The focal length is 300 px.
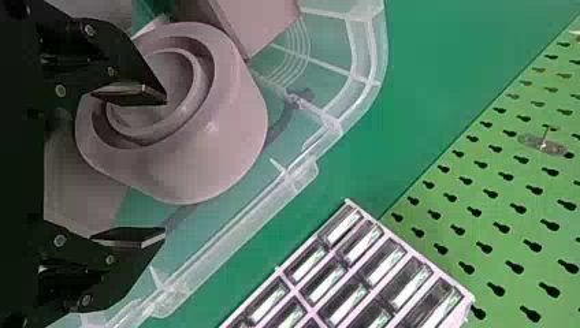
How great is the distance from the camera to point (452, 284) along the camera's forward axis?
1.222ft

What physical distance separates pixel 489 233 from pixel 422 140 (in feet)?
0.671

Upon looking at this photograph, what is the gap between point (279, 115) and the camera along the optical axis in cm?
20.6

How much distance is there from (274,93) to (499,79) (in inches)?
25.72

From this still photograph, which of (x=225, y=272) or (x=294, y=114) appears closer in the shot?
(x=294, y=114)

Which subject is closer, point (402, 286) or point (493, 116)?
point (402, 286)

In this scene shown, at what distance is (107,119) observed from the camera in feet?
0.503

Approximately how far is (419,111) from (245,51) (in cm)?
42.6

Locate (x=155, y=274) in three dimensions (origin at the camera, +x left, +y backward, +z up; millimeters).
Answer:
(76, -163, -60)

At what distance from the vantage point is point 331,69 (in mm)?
195

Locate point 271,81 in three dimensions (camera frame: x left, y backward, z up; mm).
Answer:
(15, -226, 65)

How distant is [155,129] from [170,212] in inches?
2.71

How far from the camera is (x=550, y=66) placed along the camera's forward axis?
26.67 inches

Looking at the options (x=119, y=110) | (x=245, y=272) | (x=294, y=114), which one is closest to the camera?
(x=119, y=110)

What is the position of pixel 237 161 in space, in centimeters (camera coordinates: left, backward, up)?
(2.9, -16.0, 0.3)

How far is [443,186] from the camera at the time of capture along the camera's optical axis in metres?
0.609

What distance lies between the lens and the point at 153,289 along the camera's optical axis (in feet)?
0.524

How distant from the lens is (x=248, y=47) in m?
0.167

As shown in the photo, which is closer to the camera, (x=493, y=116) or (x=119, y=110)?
(x=119, y=110)

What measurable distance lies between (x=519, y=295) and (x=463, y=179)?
231 millimetres

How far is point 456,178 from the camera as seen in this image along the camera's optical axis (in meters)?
0.609

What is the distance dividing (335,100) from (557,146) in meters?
0.623

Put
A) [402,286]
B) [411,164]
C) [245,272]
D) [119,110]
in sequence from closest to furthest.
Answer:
[119,110] → [402,286] → [245,272] → [411,164]
